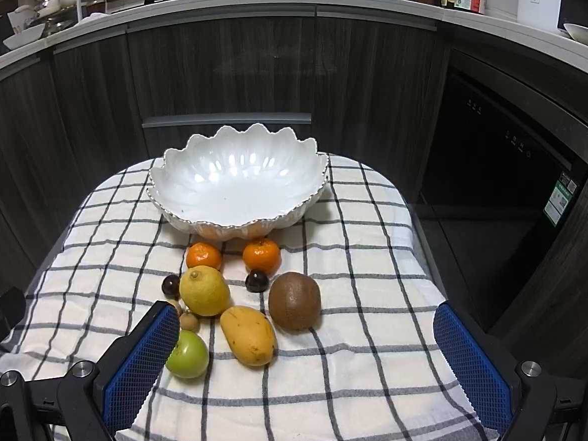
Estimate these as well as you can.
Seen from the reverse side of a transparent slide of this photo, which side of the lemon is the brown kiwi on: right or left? left
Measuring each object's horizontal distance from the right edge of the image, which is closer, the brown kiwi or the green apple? the brown kiwi
